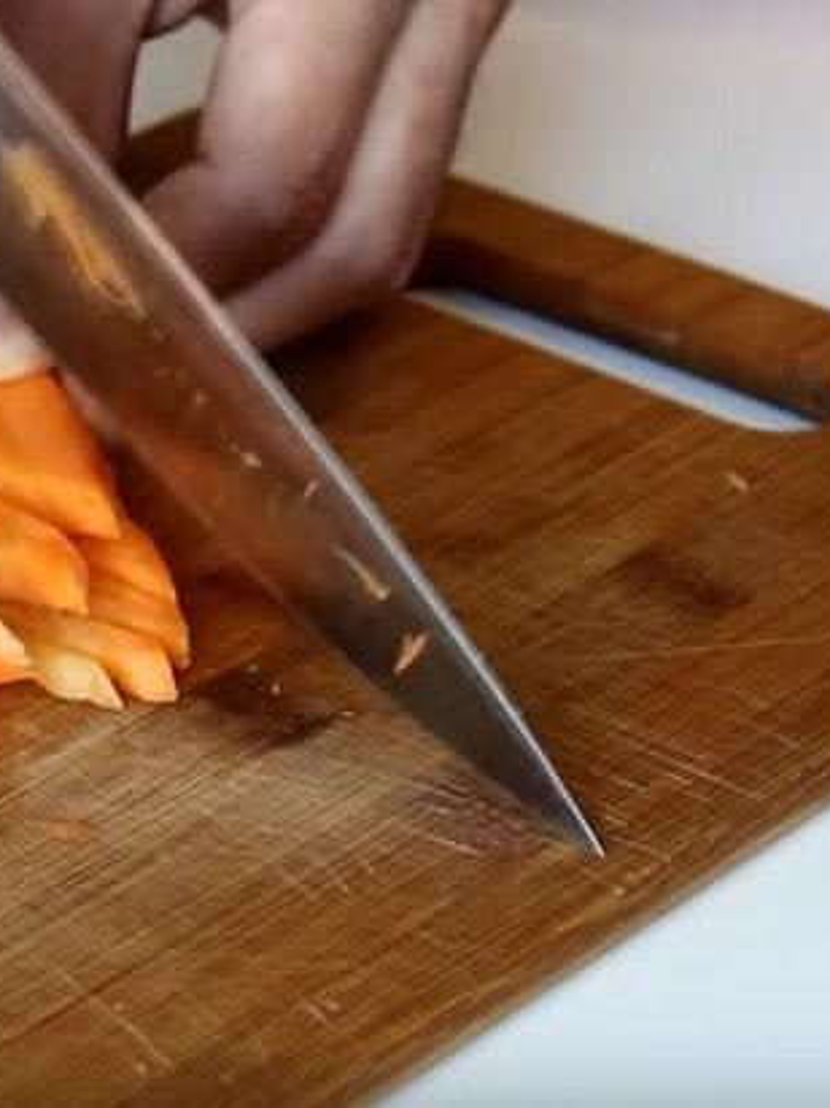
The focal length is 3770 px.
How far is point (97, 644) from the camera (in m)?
0.56
